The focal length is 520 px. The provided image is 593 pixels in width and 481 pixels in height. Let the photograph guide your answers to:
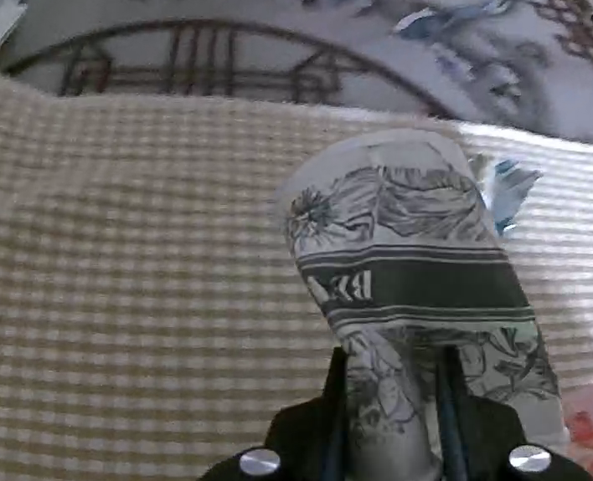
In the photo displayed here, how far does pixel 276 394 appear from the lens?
23.0cm

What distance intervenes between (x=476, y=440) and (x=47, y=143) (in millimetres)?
291

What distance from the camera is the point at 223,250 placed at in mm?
269

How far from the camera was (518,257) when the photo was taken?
29.5 centimetres

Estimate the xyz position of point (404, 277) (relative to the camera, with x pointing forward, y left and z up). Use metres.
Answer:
(0.123, -0.026, -0.009)

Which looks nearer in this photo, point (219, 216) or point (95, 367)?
point (95, 367)

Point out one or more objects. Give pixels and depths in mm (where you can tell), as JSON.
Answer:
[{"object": "checked tablecloth", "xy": [25, 294], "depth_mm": 236}, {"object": "crushed paper cup", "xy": [410, 244]}]

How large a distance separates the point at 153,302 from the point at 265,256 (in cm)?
6.3

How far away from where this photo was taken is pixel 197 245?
0.268 metres

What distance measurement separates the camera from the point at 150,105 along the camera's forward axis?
0.320 m

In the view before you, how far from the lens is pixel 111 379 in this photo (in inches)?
8.71

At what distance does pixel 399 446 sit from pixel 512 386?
0.036 metres

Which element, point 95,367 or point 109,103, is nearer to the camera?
point 95,367

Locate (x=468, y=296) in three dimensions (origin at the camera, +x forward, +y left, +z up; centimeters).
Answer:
(12.2, -4.2, -1.4)

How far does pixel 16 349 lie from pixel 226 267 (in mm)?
117

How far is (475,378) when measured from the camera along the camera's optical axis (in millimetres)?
118

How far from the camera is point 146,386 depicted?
22.3cm

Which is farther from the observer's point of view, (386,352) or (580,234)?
(580,234)
